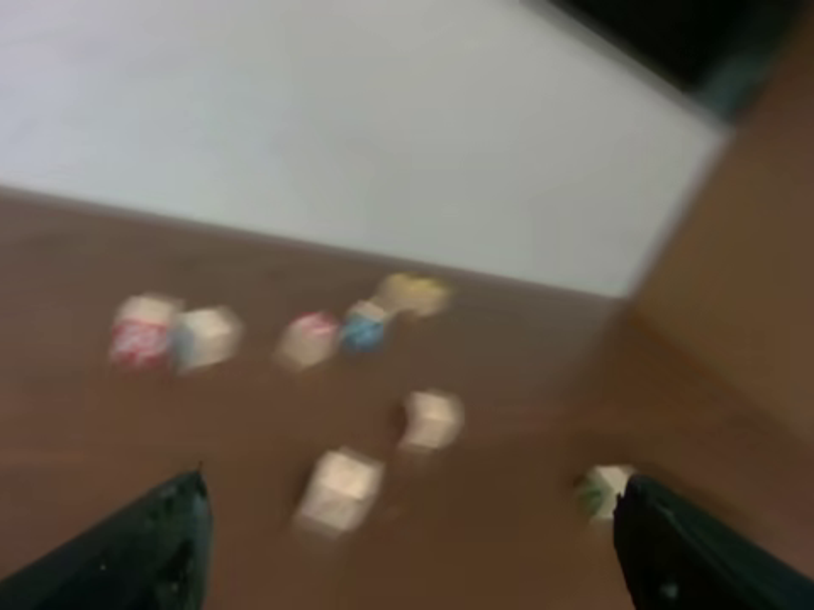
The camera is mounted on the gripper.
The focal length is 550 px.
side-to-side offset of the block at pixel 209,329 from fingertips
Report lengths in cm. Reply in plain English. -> Looks like 15.2 cm left.
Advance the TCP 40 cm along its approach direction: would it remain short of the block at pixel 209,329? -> No.
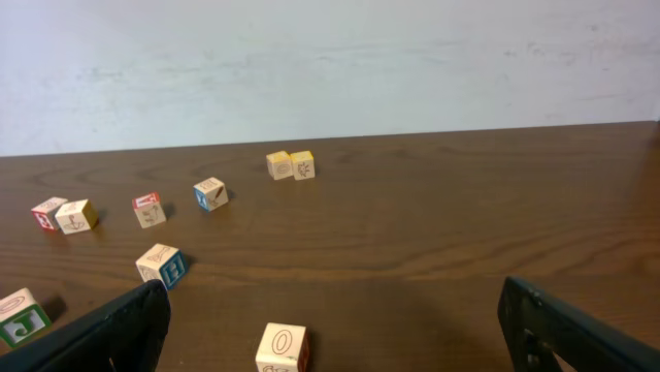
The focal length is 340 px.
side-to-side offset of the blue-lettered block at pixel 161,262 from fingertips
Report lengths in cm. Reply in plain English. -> Looks like 15.8 cm left.
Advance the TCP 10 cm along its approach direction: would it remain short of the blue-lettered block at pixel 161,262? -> Yes.
